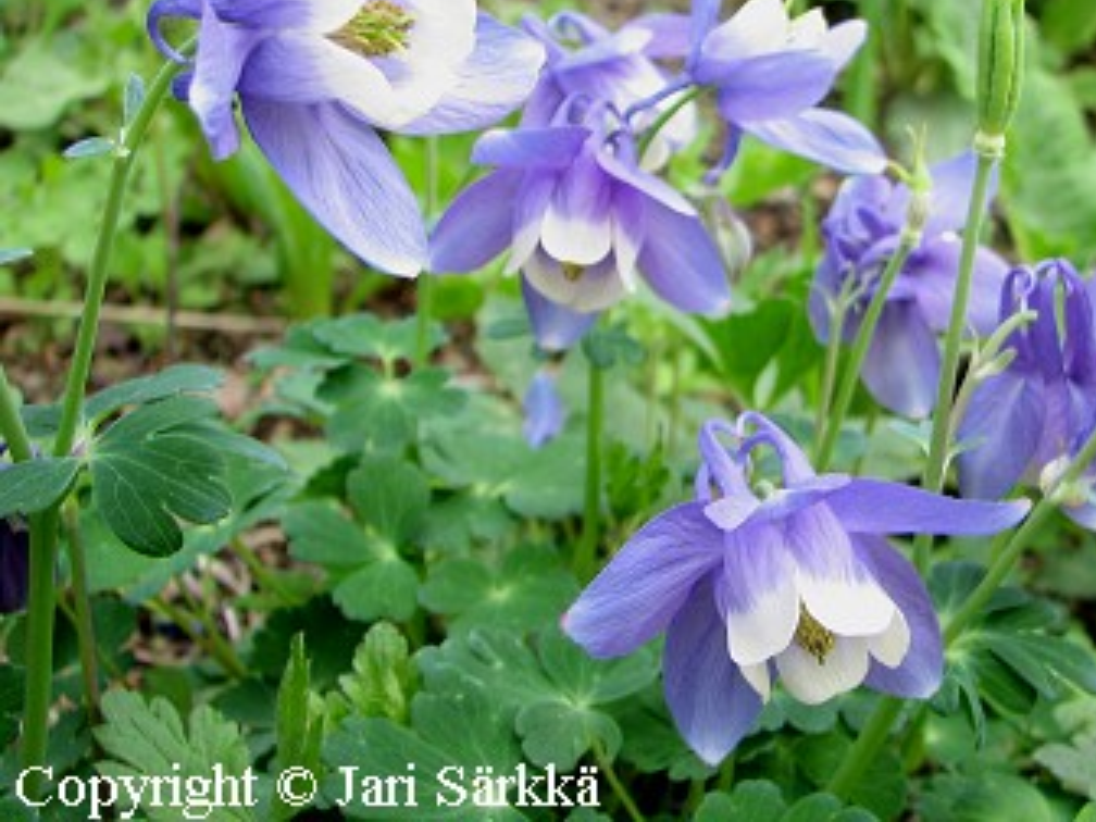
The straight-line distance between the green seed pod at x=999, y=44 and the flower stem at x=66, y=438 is 13 cm.
